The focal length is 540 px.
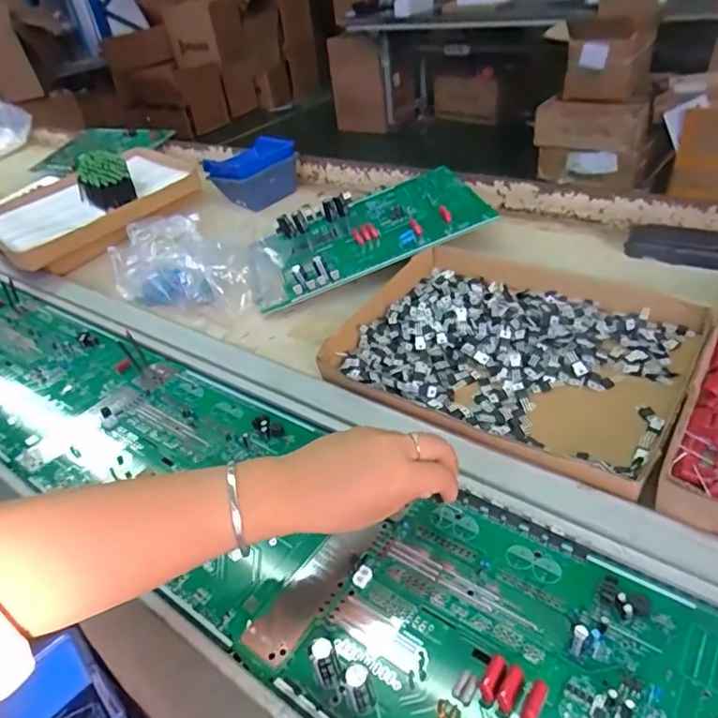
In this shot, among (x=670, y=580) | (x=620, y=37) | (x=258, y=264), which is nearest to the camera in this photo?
(x=670, y=580)

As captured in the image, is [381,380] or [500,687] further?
[381,380]

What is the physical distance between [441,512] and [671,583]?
0.505ft

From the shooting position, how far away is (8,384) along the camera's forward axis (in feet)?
2.06

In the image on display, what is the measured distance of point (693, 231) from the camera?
0.63m

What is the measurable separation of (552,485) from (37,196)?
41.18 inches

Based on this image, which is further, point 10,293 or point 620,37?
point 620,37

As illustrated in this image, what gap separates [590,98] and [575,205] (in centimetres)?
206.3

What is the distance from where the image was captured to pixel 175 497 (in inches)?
12.74

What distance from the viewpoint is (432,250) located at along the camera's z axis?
2.160 feet

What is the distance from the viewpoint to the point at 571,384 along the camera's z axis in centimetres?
49.2

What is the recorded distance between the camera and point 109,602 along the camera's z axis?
31.8 centimetres

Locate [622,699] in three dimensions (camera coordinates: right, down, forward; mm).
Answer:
(142, 183, 293)

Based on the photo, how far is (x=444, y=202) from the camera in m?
0.72

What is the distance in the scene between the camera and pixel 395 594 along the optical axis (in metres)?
0.36

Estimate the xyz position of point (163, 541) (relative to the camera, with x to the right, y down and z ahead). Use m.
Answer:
(-0.115, 0.107, 0.320)

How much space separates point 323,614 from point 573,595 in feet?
0.53

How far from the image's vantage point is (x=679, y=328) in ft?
1.71

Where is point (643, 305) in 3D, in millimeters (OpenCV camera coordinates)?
(289, -55, 554)

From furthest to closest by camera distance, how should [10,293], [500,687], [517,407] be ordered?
[10,293] > [517,407] > [500,687]

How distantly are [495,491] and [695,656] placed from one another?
0.15 metres

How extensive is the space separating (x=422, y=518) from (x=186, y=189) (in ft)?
2.52

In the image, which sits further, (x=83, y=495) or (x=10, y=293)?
(x=10, y=293)
